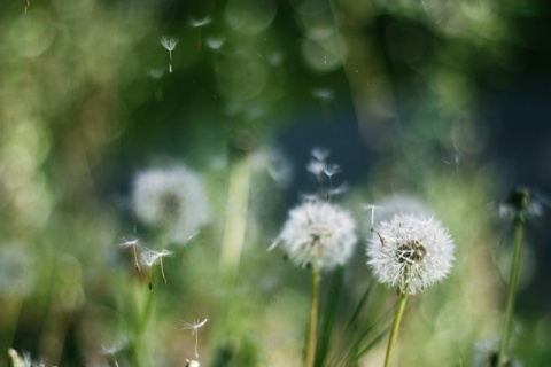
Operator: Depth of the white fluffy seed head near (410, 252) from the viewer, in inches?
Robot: 18.8in from the camera.
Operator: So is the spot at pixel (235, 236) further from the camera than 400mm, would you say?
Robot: Yes
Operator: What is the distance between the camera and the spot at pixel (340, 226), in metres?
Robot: 0.550m.
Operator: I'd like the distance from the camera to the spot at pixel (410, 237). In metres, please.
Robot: That's 0.478m.
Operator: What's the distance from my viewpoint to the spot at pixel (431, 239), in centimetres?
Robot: 47.8cm or so.
